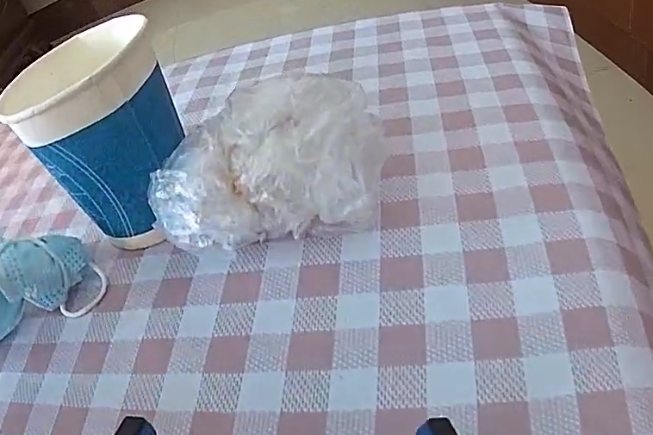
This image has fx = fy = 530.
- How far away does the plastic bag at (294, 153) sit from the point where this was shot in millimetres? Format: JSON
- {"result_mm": 170}
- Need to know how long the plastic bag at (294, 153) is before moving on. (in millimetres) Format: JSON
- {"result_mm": 82}
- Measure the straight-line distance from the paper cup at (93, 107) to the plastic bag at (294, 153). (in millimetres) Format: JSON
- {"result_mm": 72}
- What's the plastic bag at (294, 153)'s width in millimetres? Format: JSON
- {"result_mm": 58}
